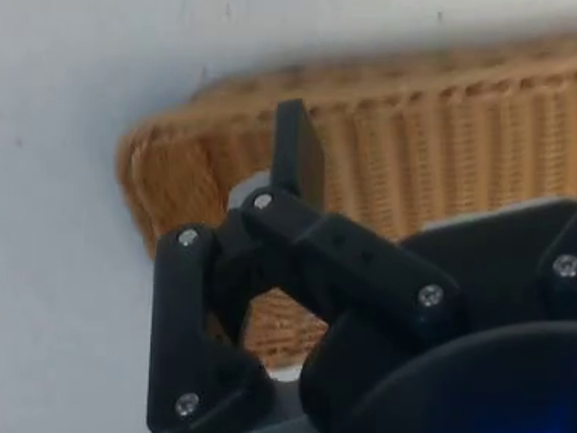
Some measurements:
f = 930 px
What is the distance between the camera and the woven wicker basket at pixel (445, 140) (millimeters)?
499 mm.
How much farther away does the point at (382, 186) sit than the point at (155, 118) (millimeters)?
84 mm.
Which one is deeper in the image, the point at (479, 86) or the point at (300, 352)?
The point at (300, 352).
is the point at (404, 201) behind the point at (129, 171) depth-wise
Yes.
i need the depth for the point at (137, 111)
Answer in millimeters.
513 mm.
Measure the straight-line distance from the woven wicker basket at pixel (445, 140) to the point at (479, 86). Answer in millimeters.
86 mm.
